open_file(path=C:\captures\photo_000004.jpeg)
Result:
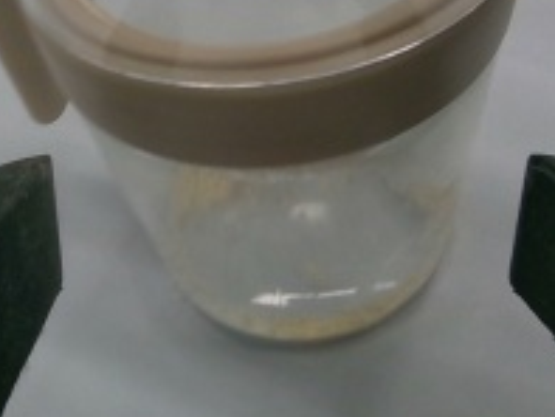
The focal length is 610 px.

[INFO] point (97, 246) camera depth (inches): 6.7
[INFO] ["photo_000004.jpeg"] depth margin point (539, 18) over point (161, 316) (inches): 1.5
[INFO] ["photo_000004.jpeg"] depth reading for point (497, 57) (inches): 7.4
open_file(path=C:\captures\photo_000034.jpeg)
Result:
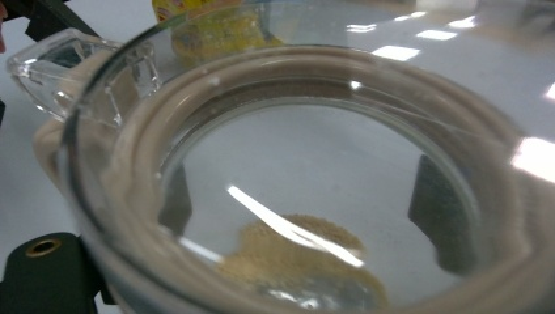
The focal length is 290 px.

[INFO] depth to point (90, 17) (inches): 13.8
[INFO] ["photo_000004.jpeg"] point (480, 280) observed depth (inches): 6.1
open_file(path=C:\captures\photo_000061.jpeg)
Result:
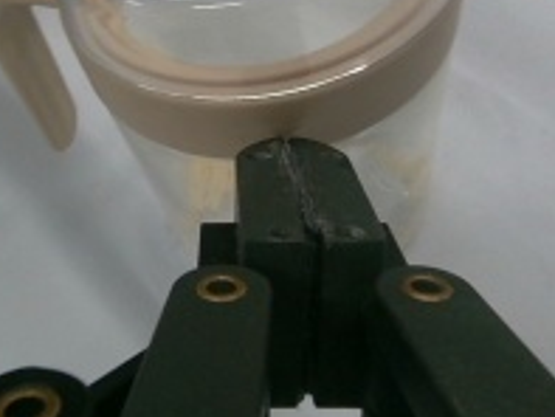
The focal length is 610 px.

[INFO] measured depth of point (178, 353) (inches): 2.4
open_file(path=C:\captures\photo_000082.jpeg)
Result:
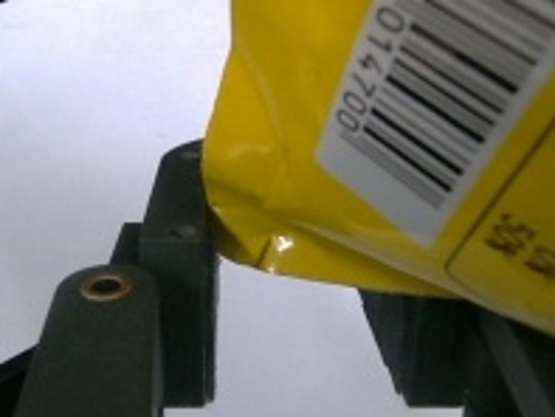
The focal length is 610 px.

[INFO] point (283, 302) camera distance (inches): 9.3
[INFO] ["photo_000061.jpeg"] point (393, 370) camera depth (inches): 2.7
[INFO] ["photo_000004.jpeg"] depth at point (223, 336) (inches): 6.0
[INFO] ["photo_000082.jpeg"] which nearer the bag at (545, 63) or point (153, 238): bag at (545, 63)
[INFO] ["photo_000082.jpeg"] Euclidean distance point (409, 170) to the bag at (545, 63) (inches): 0.7
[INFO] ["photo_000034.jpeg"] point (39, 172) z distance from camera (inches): 7.5
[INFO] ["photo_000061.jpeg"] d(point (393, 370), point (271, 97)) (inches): 1.9
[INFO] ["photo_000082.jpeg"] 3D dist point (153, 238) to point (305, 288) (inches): 6.4
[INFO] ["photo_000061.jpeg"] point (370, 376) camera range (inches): 3.1
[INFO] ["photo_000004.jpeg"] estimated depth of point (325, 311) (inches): 6.0
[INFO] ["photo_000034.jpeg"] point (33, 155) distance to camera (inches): 7.9
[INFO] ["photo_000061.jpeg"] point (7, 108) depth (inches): 9.0
